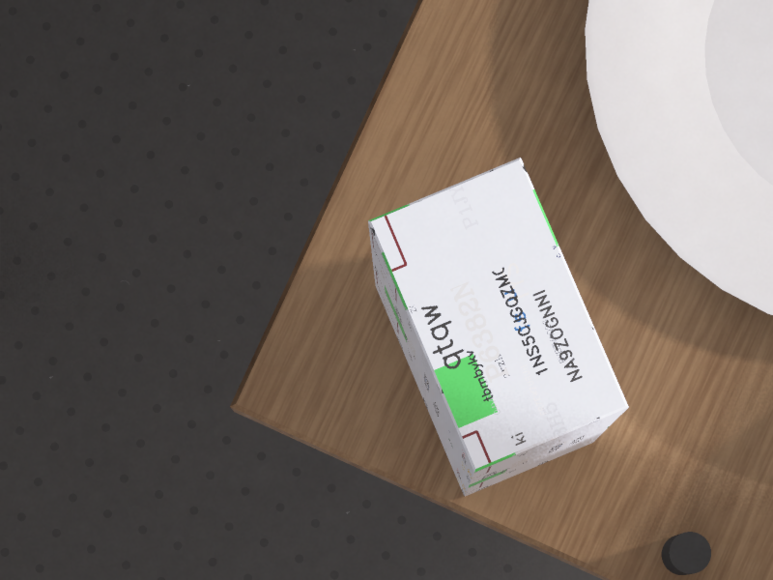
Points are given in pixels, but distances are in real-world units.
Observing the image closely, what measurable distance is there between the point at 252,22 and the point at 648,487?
89.1 centimetres

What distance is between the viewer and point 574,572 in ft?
5.791

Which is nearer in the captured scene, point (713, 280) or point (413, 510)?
point (713, 280)

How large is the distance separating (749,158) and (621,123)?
5.6 cm

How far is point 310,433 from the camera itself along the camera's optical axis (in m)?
1.000

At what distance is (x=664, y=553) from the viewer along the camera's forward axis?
3.216 feet

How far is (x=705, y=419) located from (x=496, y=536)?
782 mm

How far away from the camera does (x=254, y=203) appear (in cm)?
180.2

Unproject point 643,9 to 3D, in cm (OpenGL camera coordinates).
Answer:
(10.3, 11.3, -100.6)

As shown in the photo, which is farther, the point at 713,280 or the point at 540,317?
the point at 713,280

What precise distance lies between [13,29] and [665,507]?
951 mm

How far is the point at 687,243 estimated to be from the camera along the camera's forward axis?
986mm

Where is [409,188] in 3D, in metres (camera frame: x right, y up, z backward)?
(0.009, 0.041, -1.012)

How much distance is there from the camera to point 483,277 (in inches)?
33.00

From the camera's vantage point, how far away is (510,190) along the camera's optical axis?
2.762 feet

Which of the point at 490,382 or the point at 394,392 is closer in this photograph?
the point at 490,382

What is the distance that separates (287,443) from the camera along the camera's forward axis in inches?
70.04
